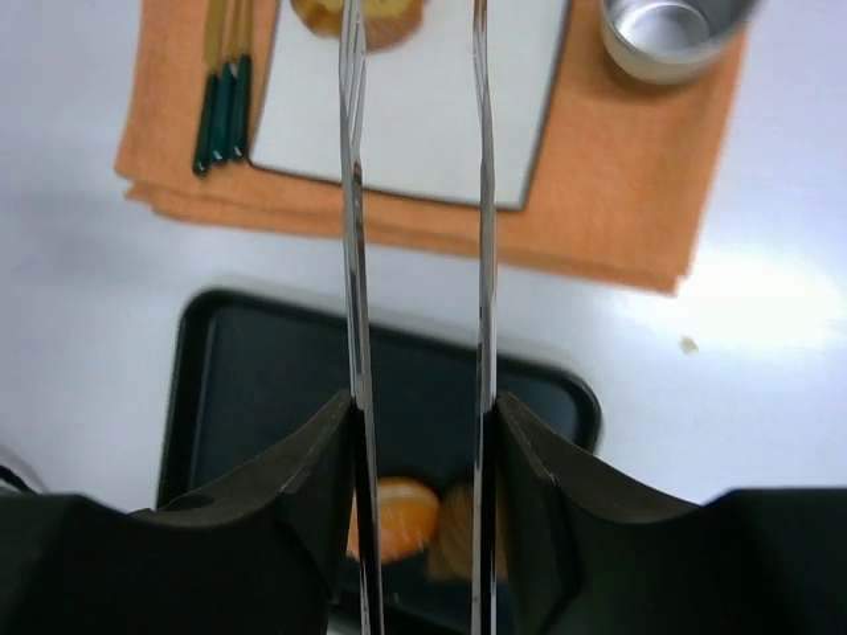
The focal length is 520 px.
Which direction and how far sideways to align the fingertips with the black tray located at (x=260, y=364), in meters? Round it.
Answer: 0.14 m left
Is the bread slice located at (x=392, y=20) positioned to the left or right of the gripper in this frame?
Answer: left
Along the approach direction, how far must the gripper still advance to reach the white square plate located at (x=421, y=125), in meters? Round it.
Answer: 0.27 m
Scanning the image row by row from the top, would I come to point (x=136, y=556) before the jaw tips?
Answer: nope
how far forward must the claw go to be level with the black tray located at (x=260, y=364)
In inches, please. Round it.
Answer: 7 in
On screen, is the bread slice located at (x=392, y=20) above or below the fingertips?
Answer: above
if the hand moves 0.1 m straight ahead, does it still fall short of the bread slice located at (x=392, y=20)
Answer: yep
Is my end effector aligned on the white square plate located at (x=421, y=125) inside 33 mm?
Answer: nope
